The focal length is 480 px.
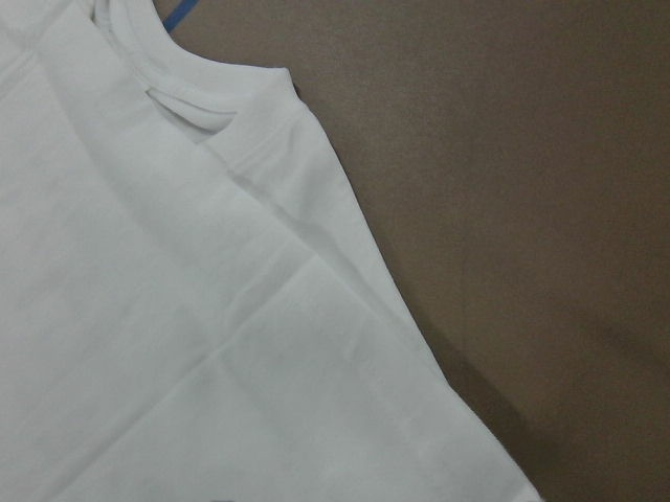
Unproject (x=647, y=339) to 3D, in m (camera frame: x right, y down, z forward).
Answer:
(0.104, 0.030, 0.161)

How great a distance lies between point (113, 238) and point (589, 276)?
21.3cm

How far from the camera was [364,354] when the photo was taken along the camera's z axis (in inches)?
7.27

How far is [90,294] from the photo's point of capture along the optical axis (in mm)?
237

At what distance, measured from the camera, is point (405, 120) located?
0.21 metres

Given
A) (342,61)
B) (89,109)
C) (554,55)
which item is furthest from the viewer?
(89,109)

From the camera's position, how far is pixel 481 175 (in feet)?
0.63

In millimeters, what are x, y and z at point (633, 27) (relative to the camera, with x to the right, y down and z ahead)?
(116, -86, 187)

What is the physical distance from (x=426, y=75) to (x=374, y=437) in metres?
0.15

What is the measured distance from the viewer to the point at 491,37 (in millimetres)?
205

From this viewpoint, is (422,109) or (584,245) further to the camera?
(422,109)

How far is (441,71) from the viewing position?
20.9cm

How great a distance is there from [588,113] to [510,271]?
0.224 ft

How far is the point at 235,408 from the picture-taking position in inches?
7.83

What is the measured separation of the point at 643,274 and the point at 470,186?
68 millimetres

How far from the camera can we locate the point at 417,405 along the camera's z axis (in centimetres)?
17.3

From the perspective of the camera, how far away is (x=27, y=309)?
248 millimetres

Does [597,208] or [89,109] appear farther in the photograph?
[89,109]

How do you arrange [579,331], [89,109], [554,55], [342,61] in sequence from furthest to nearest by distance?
[89,109] > [342,61] > [554,55] > [579,331]

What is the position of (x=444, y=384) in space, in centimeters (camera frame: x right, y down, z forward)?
(3.8, 4.8, 17.2)

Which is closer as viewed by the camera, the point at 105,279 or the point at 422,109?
the point at 422,109

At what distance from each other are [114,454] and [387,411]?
12.5 centimetres

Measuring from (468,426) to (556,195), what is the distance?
91mm
